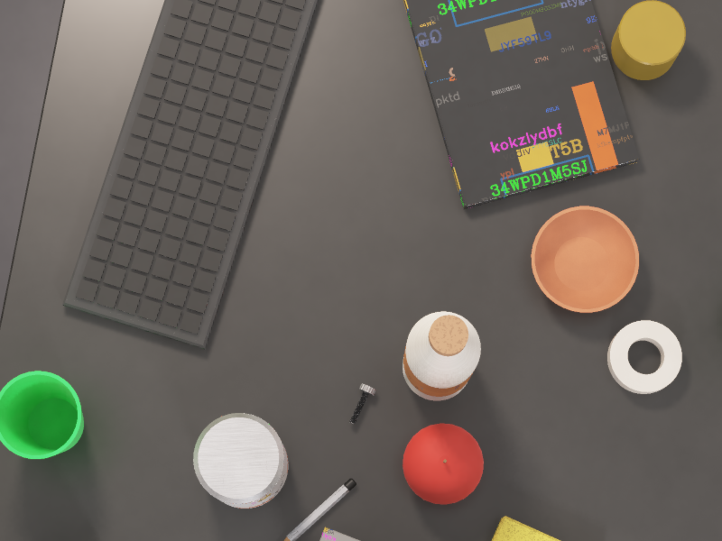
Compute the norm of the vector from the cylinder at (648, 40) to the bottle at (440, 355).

0.38m

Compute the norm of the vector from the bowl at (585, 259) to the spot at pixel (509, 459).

0.19m

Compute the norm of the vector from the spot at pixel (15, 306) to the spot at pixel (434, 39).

0.44m

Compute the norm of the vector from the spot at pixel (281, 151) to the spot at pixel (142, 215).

0.14m

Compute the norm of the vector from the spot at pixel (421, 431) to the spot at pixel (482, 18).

0.37m

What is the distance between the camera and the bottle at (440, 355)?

1.56m

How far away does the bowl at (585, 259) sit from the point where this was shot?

1.78m

